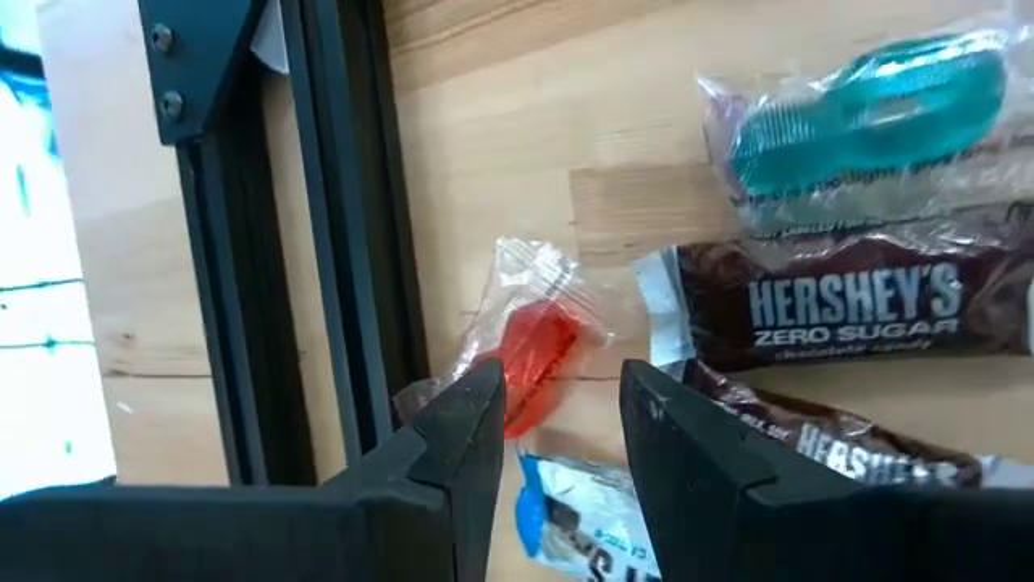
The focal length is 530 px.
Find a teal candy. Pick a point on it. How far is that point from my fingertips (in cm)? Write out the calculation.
Where the fingertips would meet: pixel (569, 387), depth ~ 11.0 cm
Teal candy: pixel (907, 107), depth ~ 9.5 cm
Forward = object depth - fingertip depth = 9.5 - 11.0 = -1.5 cm
Right of the fingertips ~ 6.1 cm
Down from the fingertips ~ -5.4 cm
Distance = sqrt(forward**2 + right**2 + down**2) = sqrt((-1.5)**2 + 6.1**2 + (-5.4)**2) = 8.3 cm
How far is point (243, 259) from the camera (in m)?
0.170
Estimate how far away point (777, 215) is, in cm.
10.7
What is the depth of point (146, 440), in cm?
23.0
